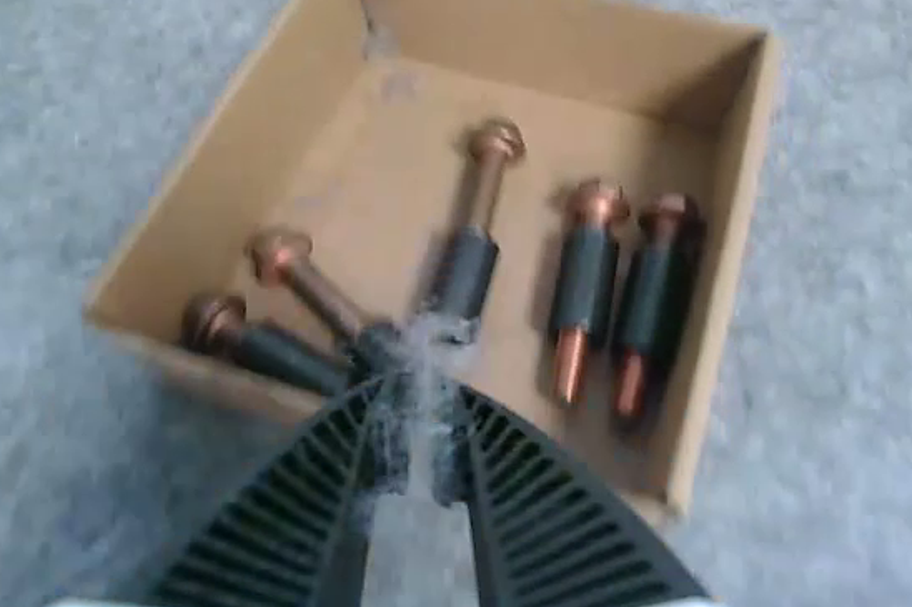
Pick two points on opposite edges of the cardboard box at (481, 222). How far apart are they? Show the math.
Actual span ~ 15.3 cm
Endpoints: (185, 154), (736, 282)
Span in pixels = sqrt((736 - 185)**2 + (282 - 154)**2) = 566 px
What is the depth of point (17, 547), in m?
0.208
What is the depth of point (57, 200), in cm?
27.0
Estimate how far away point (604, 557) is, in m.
0.089
